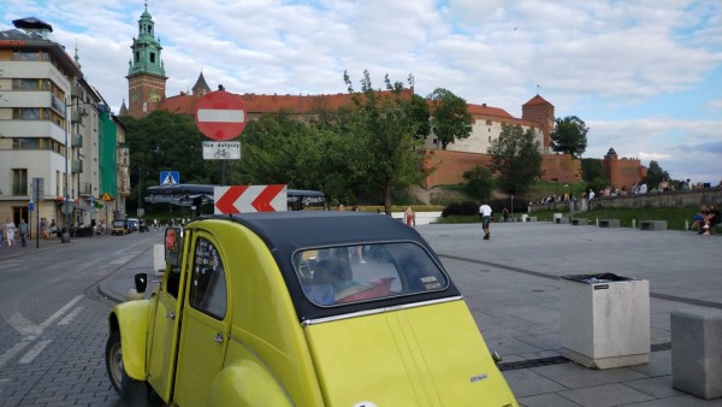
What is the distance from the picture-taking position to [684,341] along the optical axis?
4953mm

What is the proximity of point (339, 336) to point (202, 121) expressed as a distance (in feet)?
19.3

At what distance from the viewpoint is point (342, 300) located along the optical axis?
2994mm

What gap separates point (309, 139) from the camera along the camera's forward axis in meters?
42.7

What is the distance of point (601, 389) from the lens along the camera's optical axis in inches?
200

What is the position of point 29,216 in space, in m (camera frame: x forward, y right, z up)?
(46.84, -26.43, -1.01)

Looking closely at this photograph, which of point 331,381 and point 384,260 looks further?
point 384,260

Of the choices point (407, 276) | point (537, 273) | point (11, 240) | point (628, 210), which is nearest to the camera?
point (407, 276)

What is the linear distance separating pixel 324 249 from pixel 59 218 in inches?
2223

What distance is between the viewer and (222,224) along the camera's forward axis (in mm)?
3508

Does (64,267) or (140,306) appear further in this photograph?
(64,267)

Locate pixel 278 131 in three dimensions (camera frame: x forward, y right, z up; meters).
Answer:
(54.28, -7.62, 6.62)

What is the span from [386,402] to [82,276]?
15.5 metres

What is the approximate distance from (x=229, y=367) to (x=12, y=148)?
175 ft

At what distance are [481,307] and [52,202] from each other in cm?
4983

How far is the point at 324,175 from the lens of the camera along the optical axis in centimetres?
4031

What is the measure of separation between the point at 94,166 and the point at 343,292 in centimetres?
7140

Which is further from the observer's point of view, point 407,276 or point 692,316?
point 692,316

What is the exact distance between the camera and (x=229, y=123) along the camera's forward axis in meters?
8.12

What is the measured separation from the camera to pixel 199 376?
3.35m

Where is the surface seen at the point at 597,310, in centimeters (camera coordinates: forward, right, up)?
(564, 227, -102)

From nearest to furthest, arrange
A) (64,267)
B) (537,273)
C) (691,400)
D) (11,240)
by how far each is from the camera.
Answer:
(691,400)
(537,273)
(64,267)
(11,240)

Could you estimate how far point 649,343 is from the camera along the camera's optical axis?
580 cm
